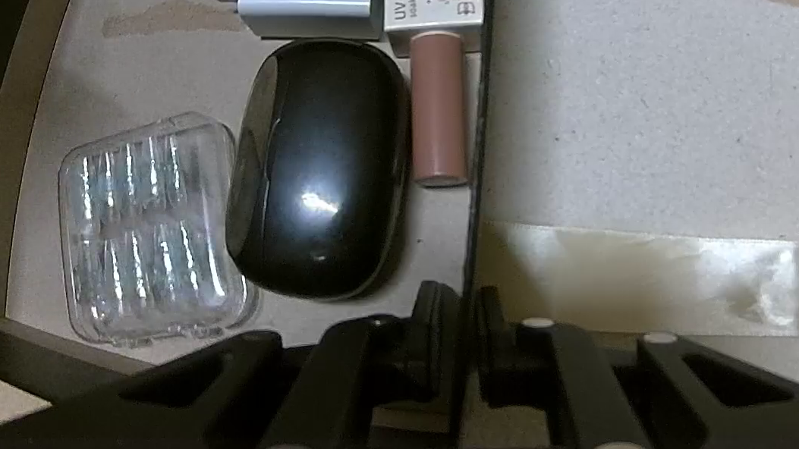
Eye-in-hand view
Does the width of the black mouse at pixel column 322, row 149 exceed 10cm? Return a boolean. false
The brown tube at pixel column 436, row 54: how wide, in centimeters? 1.5cm
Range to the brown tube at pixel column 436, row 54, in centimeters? 16.7cm
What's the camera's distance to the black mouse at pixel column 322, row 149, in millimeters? 150mm
